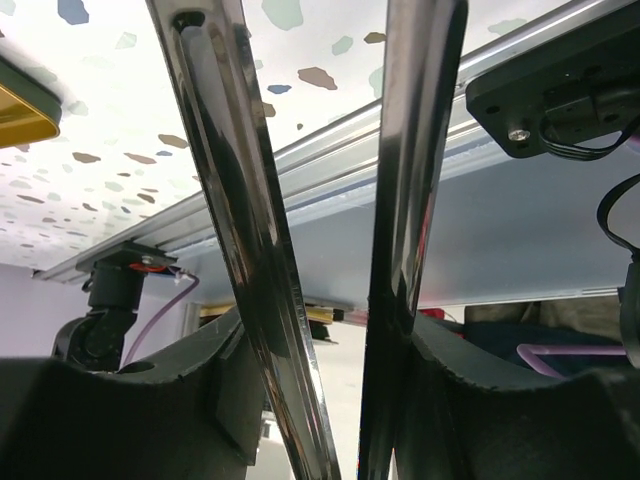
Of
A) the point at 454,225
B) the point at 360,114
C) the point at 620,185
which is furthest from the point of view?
the point at 454,225

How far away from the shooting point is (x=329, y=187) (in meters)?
0.295

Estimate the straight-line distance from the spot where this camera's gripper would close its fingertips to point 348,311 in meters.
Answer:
0.699

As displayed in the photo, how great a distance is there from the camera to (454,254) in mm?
433

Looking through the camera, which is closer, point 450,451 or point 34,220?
point 450,451

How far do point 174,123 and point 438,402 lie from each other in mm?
218

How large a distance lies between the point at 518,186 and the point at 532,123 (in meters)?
0.082

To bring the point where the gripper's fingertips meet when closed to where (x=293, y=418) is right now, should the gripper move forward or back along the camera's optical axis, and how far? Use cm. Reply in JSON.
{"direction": "back", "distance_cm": 6.1}

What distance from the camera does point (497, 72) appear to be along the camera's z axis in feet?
0.566

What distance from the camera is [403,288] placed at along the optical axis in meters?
0.070

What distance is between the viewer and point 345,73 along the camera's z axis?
18.3cm

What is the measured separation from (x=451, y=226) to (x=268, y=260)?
0.307 m

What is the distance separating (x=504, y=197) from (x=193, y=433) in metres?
0.281

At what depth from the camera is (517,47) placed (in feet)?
0.532

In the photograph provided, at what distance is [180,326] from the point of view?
0.885 m

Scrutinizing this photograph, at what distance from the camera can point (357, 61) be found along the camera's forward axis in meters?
0.176

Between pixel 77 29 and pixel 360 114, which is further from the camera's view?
pixel 360 114

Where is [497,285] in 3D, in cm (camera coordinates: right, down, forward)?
(24.1, 5.6, 55.6)

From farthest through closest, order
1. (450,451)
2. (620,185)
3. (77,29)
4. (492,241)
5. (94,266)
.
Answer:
(94,266) > (492,241) > (620,185) > (77,29) > (450,451)

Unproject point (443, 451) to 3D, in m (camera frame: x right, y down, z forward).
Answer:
(0.019, 0.035, 0.066)

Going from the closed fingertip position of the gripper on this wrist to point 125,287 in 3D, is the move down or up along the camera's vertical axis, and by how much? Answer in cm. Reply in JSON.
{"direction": "down", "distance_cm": 3.6}

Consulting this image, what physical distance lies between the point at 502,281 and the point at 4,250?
688 mm

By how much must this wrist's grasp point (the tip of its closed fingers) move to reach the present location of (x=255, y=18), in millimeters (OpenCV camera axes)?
(-28, -109, 7)

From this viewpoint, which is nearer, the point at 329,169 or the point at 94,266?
the point at 329,169

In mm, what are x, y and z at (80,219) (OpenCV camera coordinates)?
(-255, -27, 402)

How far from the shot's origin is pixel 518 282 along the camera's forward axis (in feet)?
1.735

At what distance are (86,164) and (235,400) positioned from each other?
26.7 centimetres
